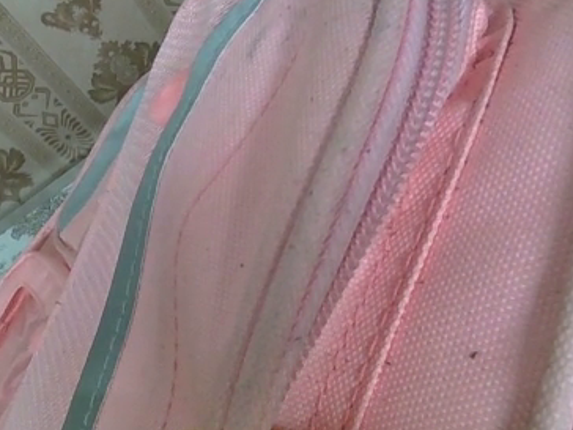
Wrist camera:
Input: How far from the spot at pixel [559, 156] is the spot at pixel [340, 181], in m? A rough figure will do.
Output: 0.04 m
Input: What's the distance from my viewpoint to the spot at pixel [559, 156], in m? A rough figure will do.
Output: 0.10 m
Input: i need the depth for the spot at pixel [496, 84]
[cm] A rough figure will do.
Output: 11 cm
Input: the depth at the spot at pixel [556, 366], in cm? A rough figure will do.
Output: 9 cm
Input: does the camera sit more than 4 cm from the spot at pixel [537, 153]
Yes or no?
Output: Yes
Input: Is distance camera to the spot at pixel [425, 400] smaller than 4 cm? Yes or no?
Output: No
